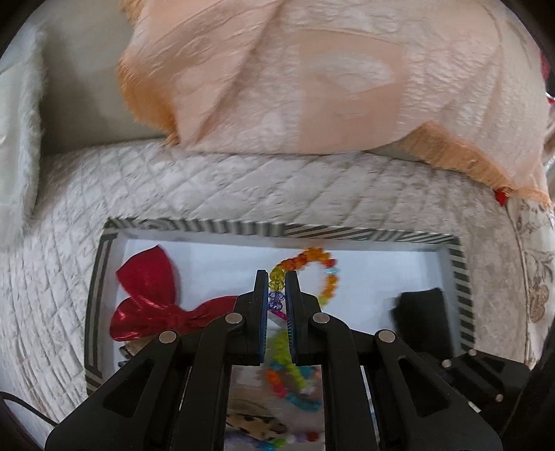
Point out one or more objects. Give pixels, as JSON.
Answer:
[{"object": "rainbow bead bracelet", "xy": [311, 257]}]

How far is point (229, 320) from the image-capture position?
3.04 inches

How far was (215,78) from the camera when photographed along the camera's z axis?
5.99 inches

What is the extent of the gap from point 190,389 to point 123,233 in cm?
16.2

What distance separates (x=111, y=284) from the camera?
13.7 centimetres

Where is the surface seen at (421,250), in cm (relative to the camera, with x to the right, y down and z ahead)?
(15.1, 2.3, 18.3)

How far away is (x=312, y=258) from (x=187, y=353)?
0.419ft

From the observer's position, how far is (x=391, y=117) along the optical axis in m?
0.168

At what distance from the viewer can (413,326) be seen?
0.429 ft

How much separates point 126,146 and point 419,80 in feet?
1.214

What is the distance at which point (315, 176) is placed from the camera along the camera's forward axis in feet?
0.716

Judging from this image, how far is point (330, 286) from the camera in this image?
6.50 inches

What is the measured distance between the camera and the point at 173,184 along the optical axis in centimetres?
20.3

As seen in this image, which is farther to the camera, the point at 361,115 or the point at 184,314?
the point at 361,115

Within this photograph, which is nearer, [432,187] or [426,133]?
[426,133]

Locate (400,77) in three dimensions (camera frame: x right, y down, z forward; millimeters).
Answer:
(114, -136, 133)

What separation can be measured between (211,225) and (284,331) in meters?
0.094

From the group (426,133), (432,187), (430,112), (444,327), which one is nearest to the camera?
(444,327)
